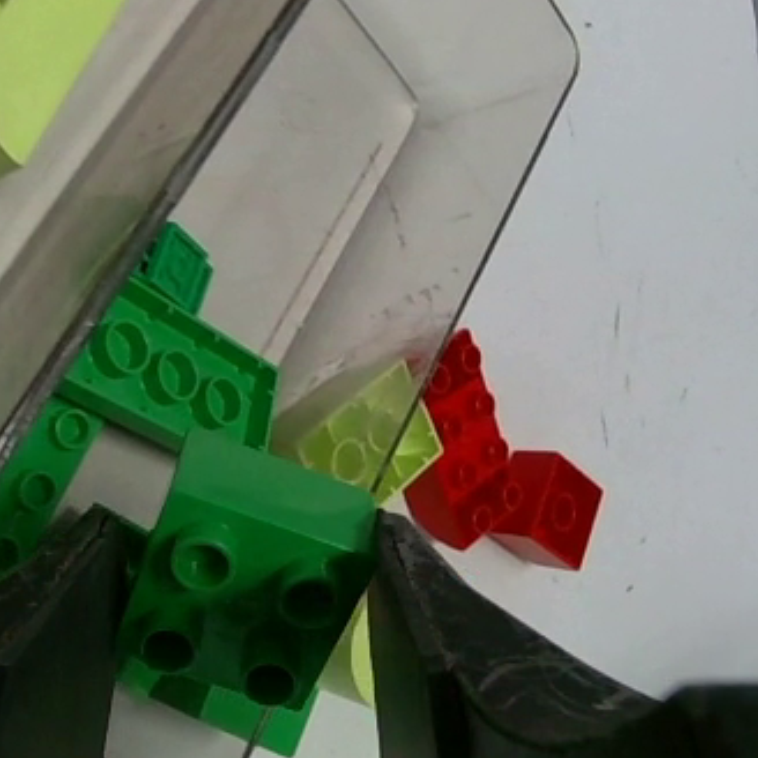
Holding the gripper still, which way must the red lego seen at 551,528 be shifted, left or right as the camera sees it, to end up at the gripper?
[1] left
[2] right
1
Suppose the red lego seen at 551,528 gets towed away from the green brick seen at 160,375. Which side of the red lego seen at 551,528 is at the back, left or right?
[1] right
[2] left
2
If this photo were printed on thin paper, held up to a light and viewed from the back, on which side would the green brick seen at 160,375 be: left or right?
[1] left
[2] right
2
